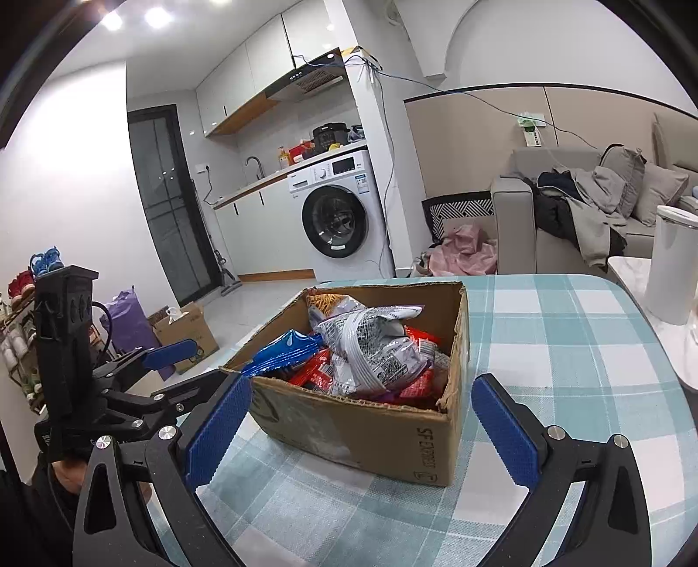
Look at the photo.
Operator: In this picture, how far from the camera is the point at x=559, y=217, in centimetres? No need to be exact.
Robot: 98
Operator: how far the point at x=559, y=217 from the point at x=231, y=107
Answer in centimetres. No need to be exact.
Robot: 329
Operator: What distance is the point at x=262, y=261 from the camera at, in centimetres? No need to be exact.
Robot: 280
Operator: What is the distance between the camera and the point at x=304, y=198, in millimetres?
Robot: 2008
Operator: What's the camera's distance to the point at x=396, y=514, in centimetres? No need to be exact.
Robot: 17
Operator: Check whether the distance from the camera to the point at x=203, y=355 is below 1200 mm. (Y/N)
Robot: N
